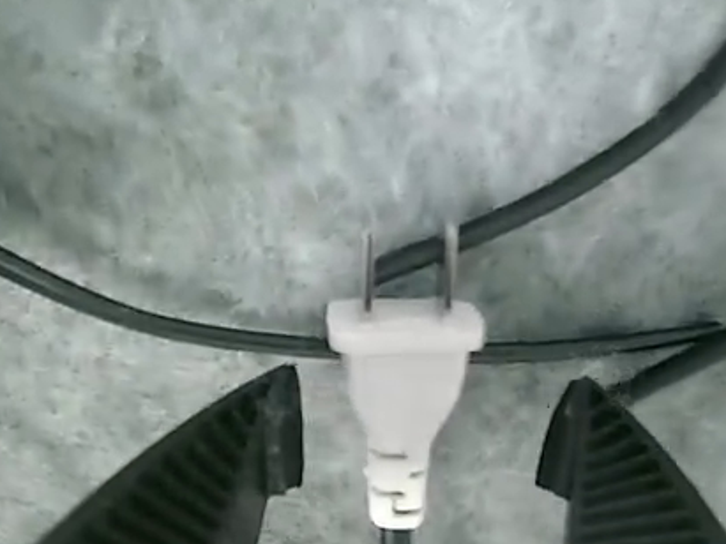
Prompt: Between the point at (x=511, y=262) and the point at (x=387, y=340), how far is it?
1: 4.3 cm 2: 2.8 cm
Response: 2: 2.8 cm

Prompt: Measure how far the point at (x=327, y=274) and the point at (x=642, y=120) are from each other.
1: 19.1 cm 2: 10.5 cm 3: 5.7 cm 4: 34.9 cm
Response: 3: 5.7 cm

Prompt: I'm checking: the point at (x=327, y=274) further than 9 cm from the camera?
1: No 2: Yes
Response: 2: Yes

